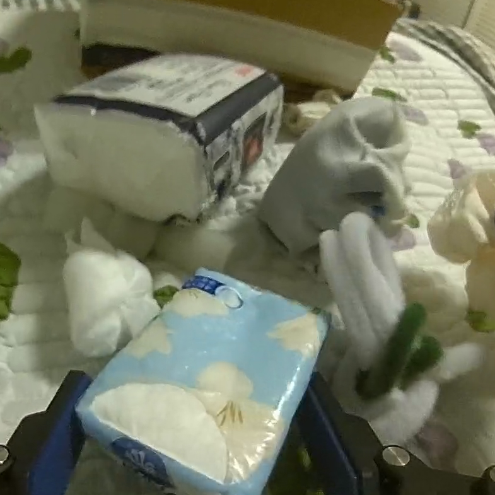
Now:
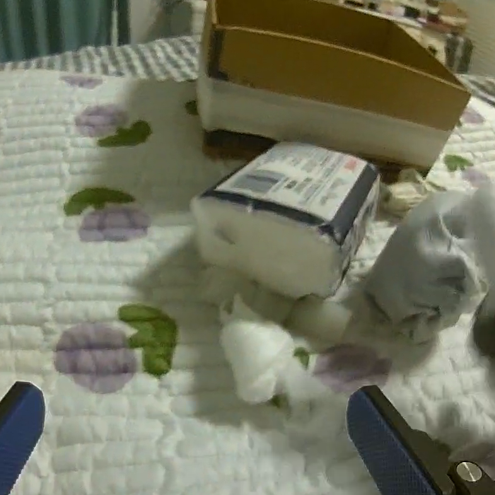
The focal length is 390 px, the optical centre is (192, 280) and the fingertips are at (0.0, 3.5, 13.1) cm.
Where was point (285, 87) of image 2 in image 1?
out of view
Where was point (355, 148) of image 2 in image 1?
[258, 62]
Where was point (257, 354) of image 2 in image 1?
[97, 293]
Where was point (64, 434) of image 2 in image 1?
out of view
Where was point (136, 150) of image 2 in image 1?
[11, 77]
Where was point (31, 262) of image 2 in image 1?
out of view
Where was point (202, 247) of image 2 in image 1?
[51, 166]
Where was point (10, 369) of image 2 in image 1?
out of view
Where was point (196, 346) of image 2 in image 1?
[40, 286]
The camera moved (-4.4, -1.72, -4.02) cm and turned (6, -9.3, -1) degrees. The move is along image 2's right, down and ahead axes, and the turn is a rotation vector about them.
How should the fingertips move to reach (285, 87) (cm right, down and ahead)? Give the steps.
In image 1: out of view, so can't triangulate
Estimated depth ≈ 24.5 cm
Right of the camera ≈ 6.6 cm
Down from the camera ≈ -13.6 cm
Offset = (right, down, depth) - fingertips = (6.6, -13.6, 24.5) - (0.0, 3.5, 13.1) = (6.6, -17.1, 11.4) cm
Between the fingers? no
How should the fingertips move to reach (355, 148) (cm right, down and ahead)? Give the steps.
In image 1: (258, 62)
Lens distortion: too large to triangulate
Estimated depth ≈ 28.5 cm
Right of the camera ≈ 13.3 cm
Down from the camera ≈ -10.8 cm
Offset = (right, down, depth) - fingertips = (13.3, -10.8, 28.5) - (0.0, 3.5, 13.1) = (13.3, -14.3, 15.4) cm
Between the fingers? no
